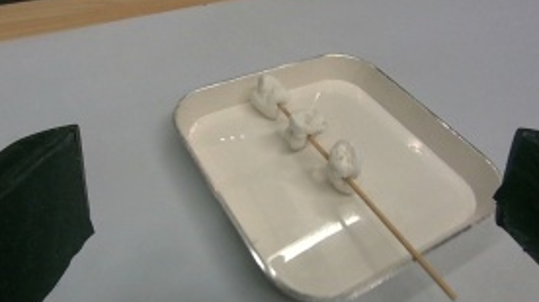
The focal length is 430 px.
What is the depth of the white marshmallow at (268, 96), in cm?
27.8
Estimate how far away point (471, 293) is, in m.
0.201
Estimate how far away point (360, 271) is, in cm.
20.4
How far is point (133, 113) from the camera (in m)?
0.270
